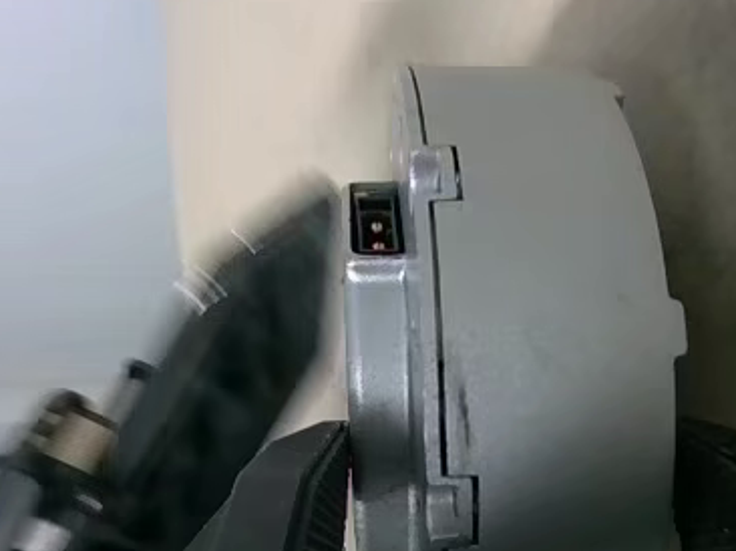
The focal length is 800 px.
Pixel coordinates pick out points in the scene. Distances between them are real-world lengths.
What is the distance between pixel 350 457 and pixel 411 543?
1.4cm

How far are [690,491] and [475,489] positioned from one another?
2.5 cm

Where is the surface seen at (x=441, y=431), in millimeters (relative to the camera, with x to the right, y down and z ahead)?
(8, 16, 81)

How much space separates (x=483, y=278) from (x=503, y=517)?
0.083 feet

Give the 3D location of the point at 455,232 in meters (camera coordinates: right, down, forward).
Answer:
(0.010, -0.005, 0.087)

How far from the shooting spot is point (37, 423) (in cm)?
15.5

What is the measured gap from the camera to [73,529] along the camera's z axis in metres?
0.145

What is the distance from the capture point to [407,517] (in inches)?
3.83

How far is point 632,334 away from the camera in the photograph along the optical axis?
3.22 inches

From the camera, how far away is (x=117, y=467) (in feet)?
0.475

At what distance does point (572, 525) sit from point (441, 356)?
23 millimetres

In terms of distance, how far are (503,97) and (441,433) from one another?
1.78 inches

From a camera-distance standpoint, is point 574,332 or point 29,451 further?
point 29,451

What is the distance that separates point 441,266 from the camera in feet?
0.279

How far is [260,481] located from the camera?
0.259 ft

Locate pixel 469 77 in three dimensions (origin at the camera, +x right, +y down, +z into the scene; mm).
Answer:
(14, -26, 107)

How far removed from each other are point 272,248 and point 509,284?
0.063 metres

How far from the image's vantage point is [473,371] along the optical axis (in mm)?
81

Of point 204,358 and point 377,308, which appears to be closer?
point 377,308

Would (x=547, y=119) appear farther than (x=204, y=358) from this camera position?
No

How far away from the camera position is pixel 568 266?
0.085 m
